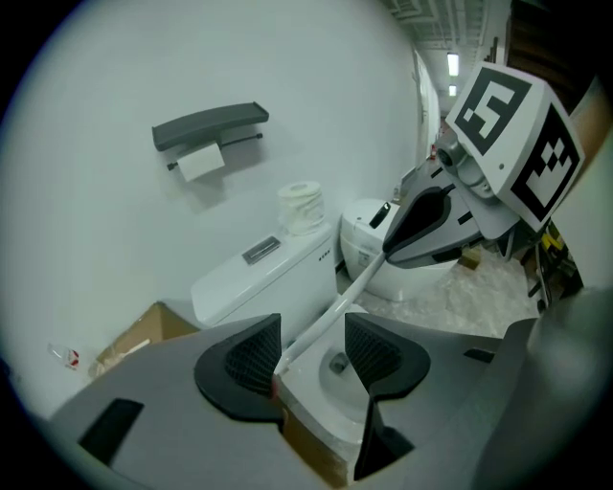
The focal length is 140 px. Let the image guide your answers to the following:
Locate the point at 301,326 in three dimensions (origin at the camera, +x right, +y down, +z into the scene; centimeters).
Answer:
(-3.0, 26.5, 42.6)

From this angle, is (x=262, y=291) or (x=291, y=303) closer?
(x=262, y=291)

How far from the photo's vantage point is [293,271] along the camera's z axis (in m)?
0.316

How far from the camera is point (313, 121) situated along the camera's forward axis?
487 mm

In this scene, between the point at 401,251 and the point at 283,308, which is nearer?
the point at 401,251

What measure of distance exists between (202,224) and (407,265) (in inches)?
19.75

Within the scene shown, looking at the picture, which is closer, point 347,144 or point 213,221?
point 213,221

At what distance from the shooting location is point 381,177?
1.091 m

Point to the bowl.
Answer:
[336, 383]

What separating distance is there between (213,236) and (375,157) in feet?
3.665

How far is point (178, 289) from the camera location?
14.86 inches

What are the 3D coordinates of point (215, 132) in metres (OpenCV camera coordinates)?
(-0.219, -0.259, 0.252)

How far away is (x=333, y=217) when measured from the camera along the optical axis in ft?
2.679

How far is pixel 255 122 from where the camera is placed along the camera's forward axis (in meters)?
0.298

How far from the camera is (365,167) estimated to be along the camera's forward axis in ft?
2.841

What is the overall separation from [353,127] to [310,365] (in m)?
1.060

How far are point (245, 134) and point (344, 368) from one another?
0.963m

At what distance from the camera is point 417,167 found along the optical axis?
2.034 metres
